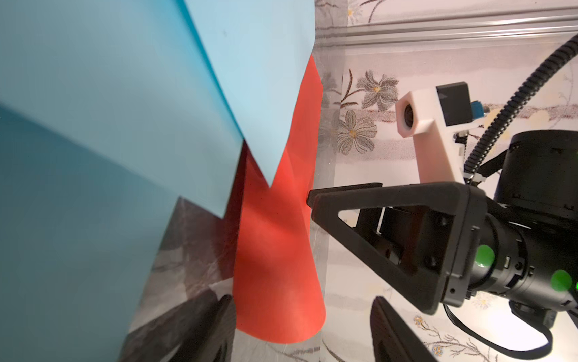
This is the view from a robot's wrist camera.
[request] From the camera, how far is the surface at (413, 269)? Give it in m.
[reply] 0.118
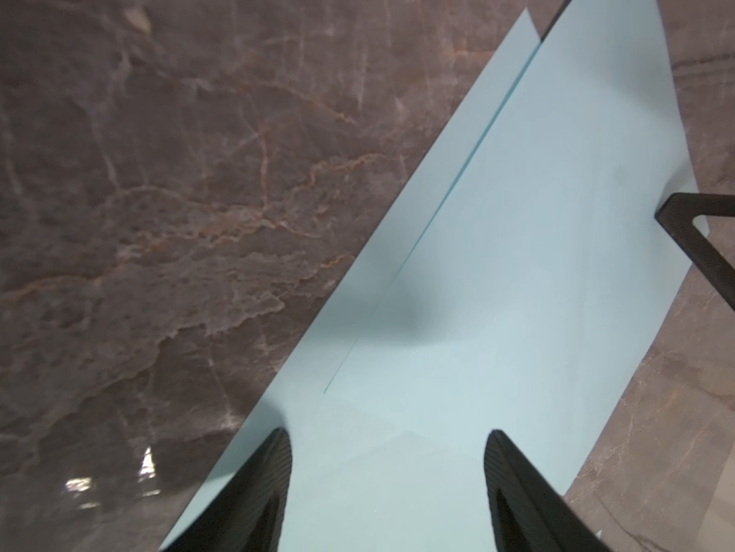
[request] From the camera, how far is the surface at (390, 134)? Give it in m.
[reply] 0.087
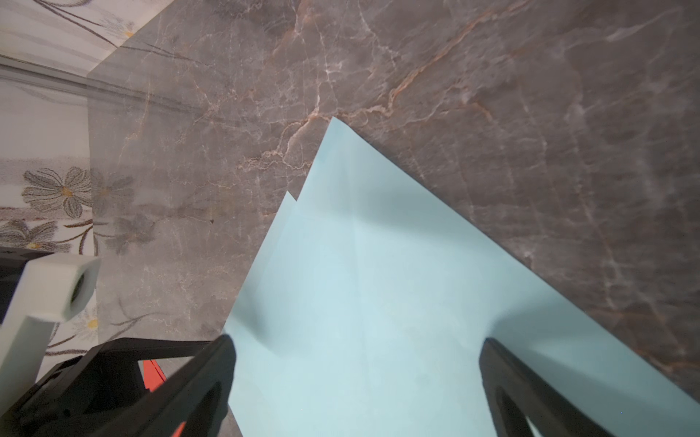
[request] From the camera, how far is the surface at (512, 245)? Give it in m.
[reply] 0.088
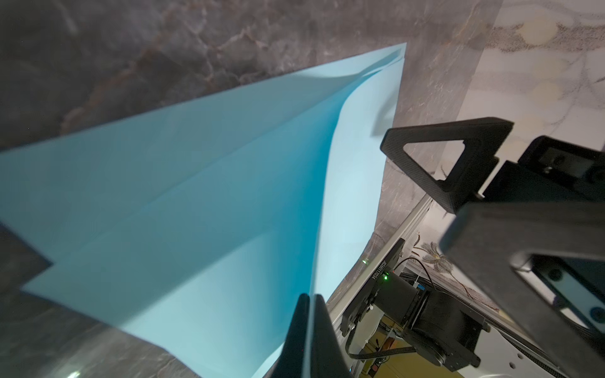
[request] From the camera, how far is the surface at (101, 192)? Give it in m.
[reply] 0.054
